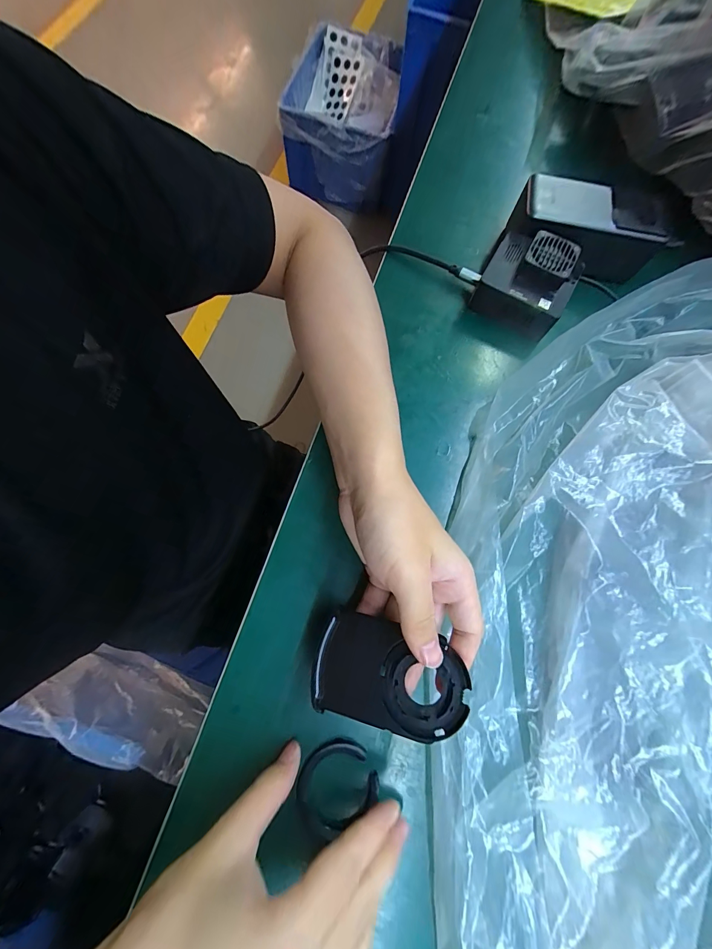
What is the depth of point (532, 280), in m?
0.287
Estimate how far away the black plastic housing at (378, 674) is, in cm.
20.3
